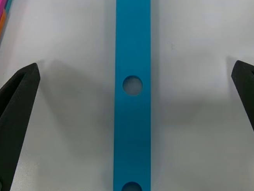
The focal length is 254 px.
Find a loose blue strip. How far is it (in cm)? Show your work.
Location: (132, 125)
Edges: (114, 91), (151, 92)
Size in the image = √((151 − 114)² + (92 − 91)²) = 37 px
Real size ≈ 1.8 cm
Distance = focal length × real size ÷ size in the image = 254 × 1.8 ÷ 37 = 12.4 cm
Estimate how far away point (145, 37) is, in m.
0.129
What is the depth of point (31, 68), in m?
0.119
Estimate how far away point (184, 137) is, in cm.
13.3
